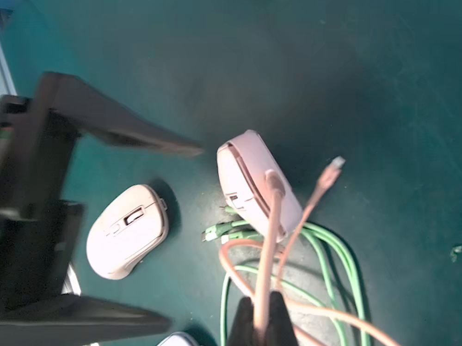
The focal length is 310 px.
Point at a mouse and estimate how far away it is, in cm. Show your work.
Pixel: (129, 228)
Endpoints: (91, 266), (160, 198)
Apparent size = √((160 - 91)² + (266 - 198)²) = 97 px
Real size ≈ 9.7 cm
Distance from the camera = focal length × real size / apparent size = 310 × 9.7 / 97 = 31.0 cm
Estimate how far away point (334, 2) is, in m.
0.253
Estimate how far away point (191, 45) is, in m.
0.319
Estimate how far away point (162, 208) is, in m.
0.303
